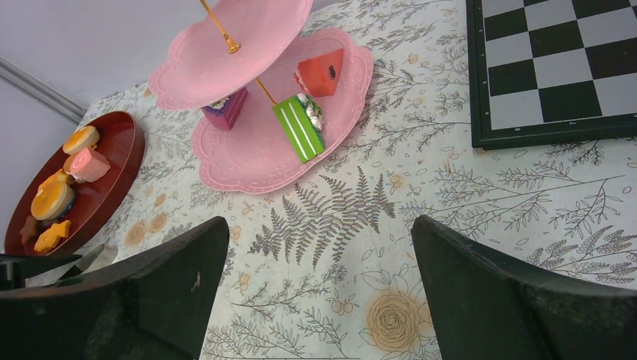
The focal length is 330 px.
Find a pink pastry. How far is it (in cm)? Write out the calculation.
Location: (89, 165)
Edges: (76, 178), (101, 153)
Span in pixels = √((101 - 76)² + (178 - 153)²) = 35 px
Actual span ≈ 5.7 cm
Depth = focal length · actual span / span in pixels = 330 · 5.7 / 35 = 53.7 cm
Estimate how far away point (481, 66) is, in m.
0.301
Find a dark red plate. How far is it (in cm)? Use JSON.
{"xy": [100, 202], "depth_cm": 51.7}
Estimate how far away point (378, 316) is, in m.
0.252
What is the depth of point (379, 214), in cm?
29.4
